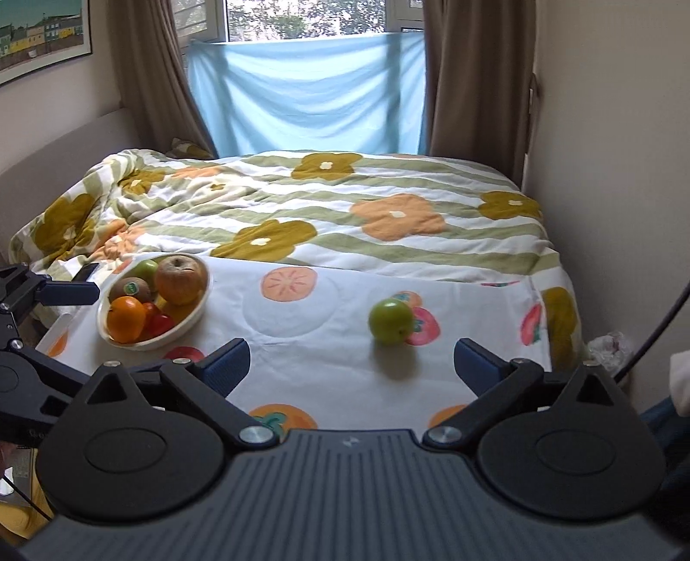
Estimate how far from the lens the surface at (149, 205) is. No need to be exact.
Around 1.08 m.
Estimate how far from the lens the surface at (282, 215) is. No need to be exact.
Around 0.98 m.
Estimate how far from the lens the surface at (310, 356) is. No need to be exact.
Around 0.36 m.
